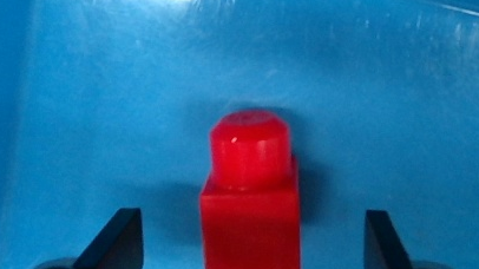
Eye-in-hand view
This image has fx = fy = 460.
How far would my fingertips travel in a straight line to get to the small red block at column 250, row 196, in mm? 32 millimeters
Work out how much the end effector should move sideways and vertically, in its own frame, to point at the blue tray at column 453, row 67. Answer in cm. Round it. Right 7 centimeters, then up 6 centimeters
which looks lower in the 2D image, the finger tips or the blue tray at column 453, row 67 The finger tips
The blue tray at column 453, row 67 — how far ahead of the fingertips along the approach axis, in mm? 5 millimeters
